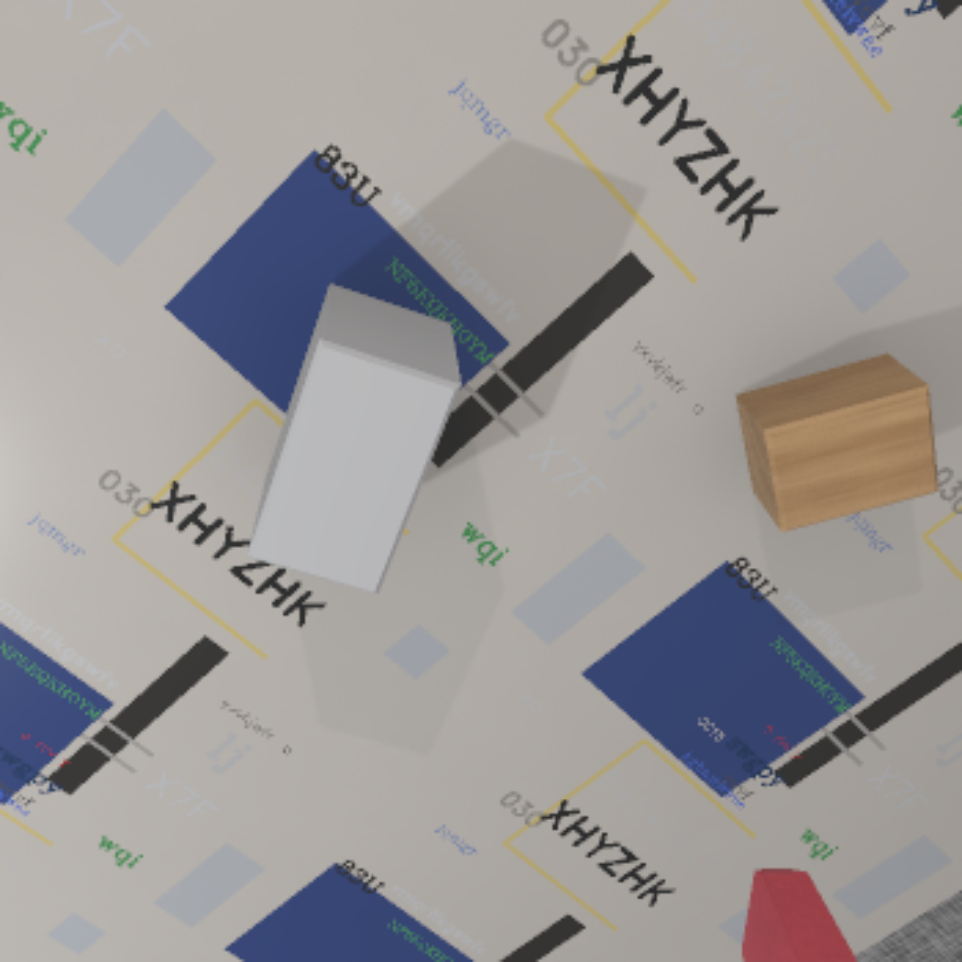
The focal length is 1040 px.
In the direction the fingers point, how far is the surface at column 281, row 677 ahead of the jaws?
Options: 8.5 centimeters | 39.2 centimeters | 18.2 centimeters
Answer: 18.2 centimeters
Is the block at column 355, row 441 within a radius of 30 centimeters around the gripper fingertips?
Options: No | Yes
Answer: Yes
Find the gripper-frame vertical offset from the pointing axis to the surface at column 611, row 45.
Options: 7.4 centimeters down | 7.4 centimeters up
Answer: 7.4 centimeters up
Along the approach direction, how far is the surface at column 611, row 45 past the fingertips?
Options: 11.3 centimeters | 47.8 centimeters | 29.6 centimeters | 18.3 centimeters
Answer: 18.3 centimeters
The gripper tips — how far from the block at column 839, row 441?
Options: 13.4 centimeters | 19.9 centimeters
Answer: 19.9 centimeters
